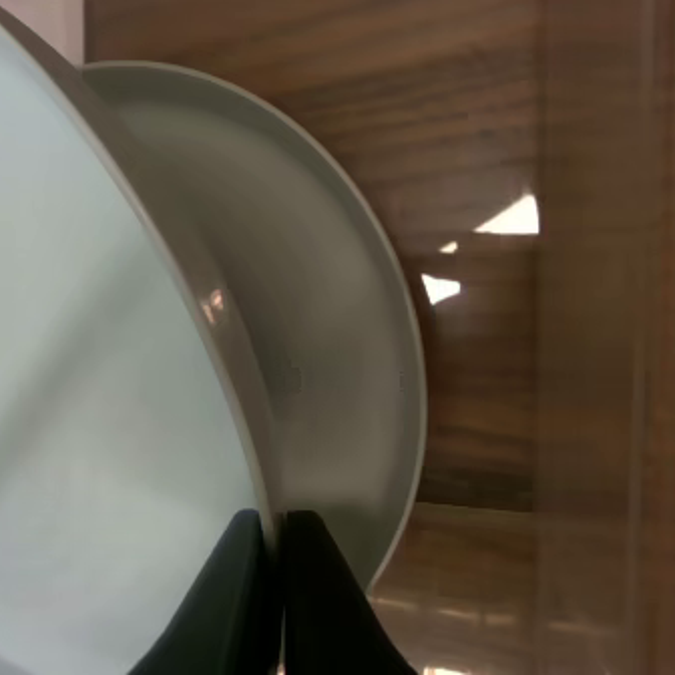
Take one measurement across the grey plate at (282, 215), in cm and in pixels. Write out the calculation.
Physical size ≈ 15.0 cm
Edge pixels: (197, 72), (400, 532)
Apparent size = √((400 − 197)² + (532 − 72)²) = 503 px
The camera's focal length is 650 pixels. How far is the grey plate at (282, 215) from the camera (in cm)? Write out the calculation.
Distance from the camera = focal length × physical size ÷ apparent size = 650 × 15.0 ÷ 503 = 19.4 cm
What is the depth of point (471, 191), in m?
0.186
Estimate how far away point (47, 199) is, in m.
0.114
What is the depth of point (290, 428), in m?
0.196
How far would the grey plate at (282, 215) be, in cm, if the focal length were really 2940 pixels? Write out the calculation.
Distance from the camera = focal length × physical size ÷ apparent size = 2940 × 15.0 ÷ 503 = 87.7 cm
